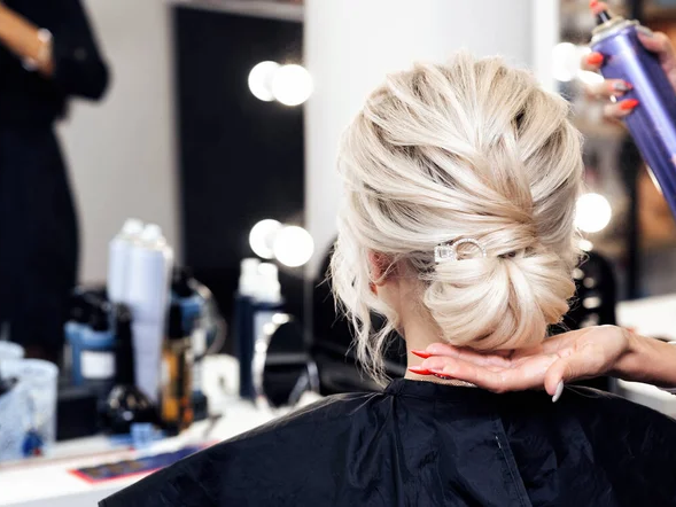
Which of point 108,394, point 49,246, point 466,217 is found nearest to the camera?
point 466,217

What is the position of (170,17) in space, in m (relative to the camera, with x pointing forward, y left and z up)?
(2.04, 0.41, 0.58)

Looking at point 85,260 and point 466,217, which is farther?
point 85,260

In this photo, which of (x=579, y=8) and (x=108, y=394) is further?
(x=579, y=8)

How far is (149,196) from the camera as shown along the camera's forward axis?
204cm

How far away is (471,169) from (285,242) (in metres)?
1.15

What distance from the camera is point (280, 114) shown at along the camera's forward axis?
228cm

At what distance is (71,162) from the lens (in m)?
1.95

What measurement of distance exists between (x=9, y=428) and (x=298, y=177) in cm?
114

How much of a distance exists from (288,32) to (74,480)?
4.31 feet

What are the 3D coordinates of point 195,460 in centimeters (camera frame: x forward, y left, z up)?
(96, 16, -24)

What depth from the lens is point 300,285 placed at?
2.17 m

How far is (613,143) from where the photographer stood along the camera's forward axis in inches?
100

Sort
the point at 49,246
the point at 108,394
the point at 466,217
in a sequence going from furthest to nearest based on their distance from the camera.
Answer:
1. the point at 49,246
2. the point at 108,394
3. the point at 466,217

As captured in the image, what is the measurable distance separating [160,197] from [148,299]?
53 centimetres

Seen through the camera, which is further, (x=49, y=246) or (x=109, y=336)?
(x=49, y=246)

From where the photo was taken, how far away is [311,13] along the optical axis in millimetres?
1943

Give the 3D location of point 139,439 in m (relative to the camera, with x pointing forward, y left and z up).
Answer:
(1.50, 0.36, -0.33)

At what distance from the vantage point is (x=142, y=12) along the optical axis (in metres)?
2.01

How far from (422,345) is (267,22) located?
1420 mm

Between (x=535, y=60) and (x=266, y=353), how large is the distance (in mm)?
900

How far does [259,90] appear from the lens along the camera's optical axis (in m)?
2.05

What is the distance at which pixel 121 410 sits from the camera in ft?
5.00
